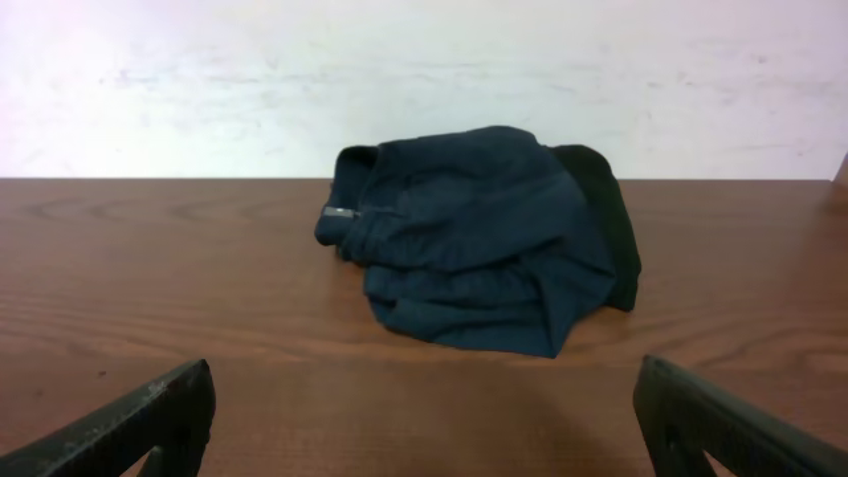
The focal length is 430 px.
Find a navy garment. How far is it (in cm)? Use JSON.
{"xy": [457, 213], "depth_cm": 39.4}
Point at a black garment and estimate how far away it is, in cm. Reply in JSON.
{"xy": [581, 159], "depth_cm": 52.8}
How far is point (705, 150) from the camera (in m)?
0.587
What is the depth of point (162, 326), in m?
0.366
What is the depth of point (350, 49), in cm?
54.5
